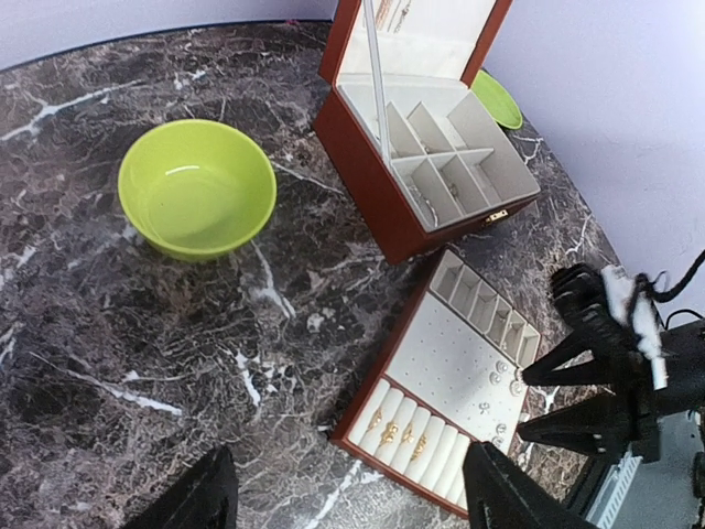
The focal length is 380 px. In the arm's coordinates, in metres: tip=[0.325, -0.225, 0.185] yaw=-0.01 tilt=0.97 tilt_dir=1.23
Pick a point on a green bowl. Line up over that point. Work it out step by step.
Green bowl: pixel (196, 184)
Where the gripper would land: (242, 451)
Error right in the picture ≈ -0.061 m
Error up in the picture ≈ 0.194 m
Picture right, in the arm's axes = (cos(yaw), sin(yaw)) = (cos(-0.01), sin(-0.01)) = (1.000, -0.010)
Picture up, in the arm's axes = (-sin(yaw), cos(yaw)) = (0.010, 1.000)
Move = error right · picture right + error up · picture up = -0.061 · (1.000, -0.010) + 0.194 · (0.010, 1.000) = (-0.059, 0.195) m
Target = tip + move = (0.325, -0.225) + (-0.059, 0.195) = (0.266, -0.030) m
Distance to move = √((-0.059)² + 0.195²) = 0.204 m
Already lined up (within 0.02 m)? 0.204 ≥ 0.02, so no
